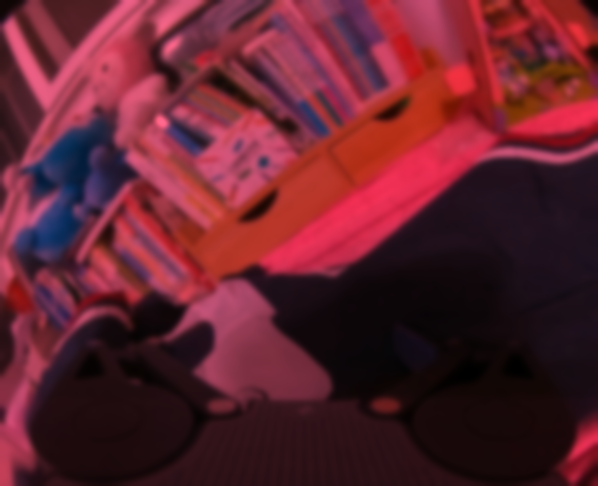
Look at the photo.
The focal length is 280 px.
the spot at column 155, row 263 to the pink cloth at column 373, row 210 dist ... 35.9 cm
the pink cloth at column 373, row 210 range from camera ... 29.0 cm
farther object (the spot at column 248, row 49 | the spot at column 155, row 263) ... the spot at column 155, row 263
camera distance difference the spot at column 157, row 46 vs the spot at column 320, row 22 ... 7.9 cm
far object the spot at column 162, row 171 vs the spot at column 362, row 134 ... the spot at column 162, row 171
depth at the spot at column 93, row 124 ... 33.9 cm
